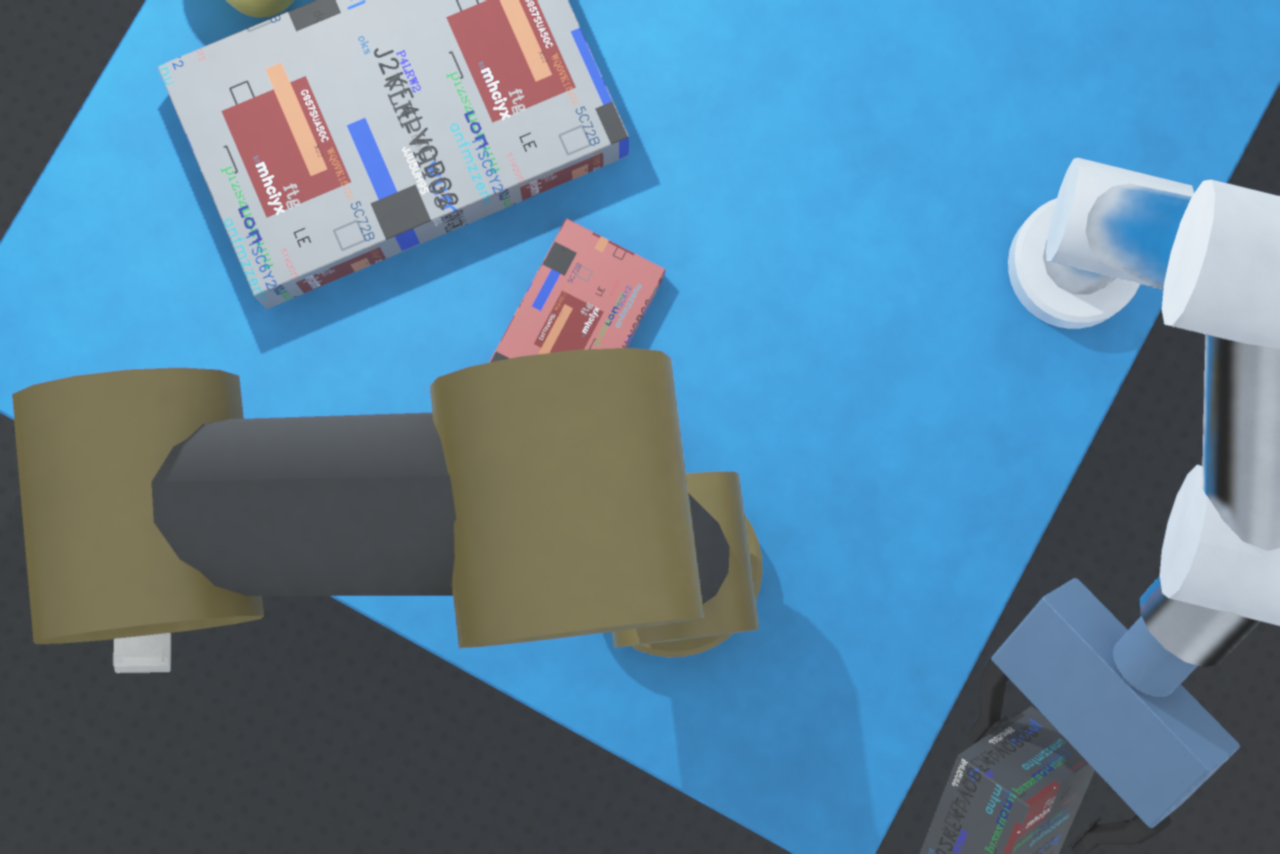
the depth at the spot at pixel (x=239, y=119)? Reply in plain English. The depth is 1.54 m.
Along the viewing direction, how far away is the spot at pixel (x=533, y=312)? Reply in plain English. Looks like 1.56 m.
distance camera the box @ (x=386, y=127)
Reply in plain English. Approximately 1.54 m.
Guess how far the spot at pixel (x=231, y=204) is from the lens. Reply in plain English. Roughly 1.53 m from the viewpoint.
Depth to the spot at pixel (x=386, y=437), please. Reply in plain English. I'd say 0.86 m.
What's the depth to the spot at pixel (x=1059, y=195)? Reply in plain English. 1.47 m, roughly.
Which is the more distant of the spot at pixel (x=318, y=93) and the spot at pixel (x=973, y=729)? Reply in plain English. The spot at pixel (x=318, y=93).
